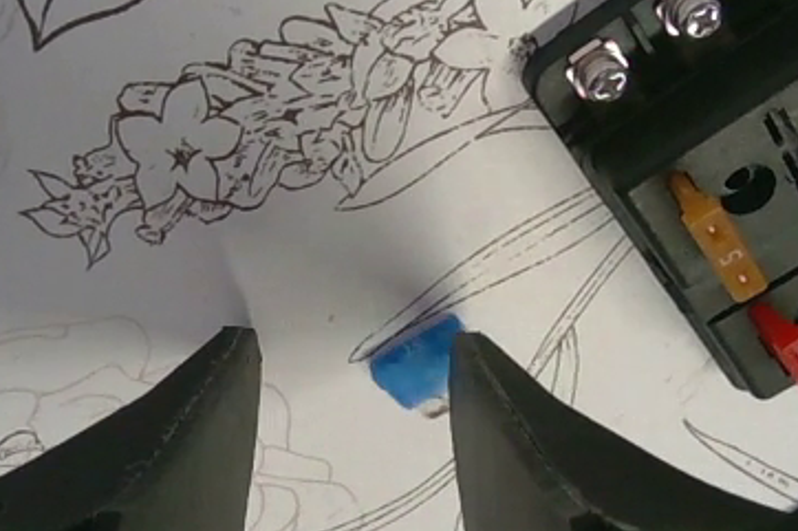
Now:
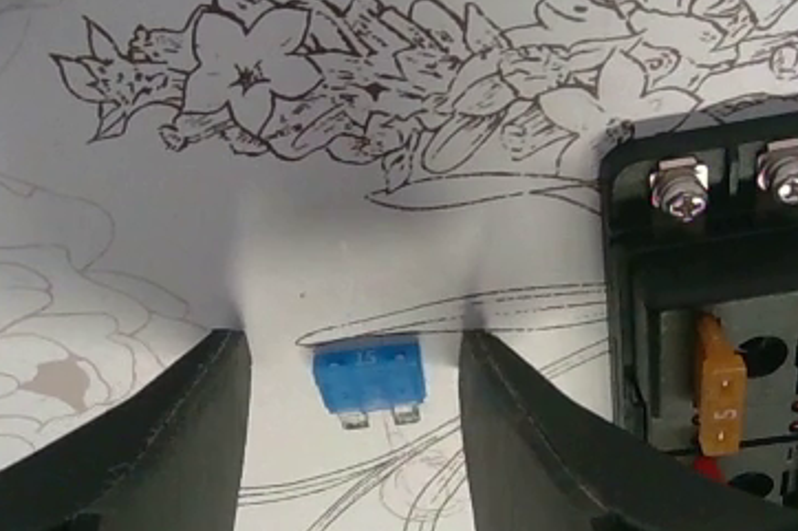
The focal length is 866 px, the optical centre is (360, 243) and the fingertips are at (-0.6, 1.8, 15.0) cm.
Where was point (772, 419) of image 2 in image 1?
out of view
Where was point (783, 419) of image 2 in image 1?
out of view
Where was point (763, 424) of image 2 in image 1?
[796, 248]
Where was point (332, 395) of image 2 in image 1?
[402, 393]
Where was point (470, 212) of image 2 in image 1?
[433, 180]
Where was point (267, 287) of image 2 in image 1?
[297, 325]
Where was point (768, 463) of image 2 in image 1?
out of view
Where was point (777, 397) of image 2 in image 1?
[791, 218]
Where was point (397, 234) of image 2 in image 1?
[380, 228]
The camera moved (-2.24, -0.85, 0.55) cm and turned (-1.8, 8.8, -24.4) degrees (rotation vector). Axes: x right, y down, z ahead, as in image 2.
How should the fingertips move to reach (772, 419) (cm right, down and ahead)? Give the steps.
Same point in image 1: out of view, so can't triangulate
Depth by eye ≈ 13.4 cm
Right of the camera = (x - centre x) × depth / focal length = (772 - 360) × 13.4 / 866 = 6.4 cm
Down from the camera = (y - centre y) × depth / focal length = (419 - 243) × 13.4 / 866 = 2.7 cm
From the fingertips = (right, down, depth) - fingertips = (6.4, 2.7, 13.4) - (-0.6, 1.8, 15.0) = (7.0, 0.9, -1.6) cm
Between the fingers? no
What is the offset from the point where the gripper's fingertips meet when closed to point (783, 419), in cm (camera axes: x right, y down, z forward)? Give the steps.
Same point in image 1: out of view, so can't triangulate
Depth by eye ≈ 13.4 cm
Right of the camera = (x - centre x) × depth / focal length = (783 - 360) × 13.4 / 866 = 6.5 cm
Down from the camera = (y - centre y) × depth / focal length = (419 - 243) × 13.4 / 866 = 2.7 cm
From the fingertips = (right, down, depth) - fingertips = (6.5, 2.7, 13.4) - (-0.6, 1.8, 15.0) = (7.1, 0.9, -1.6) cm
Between the fingers? no
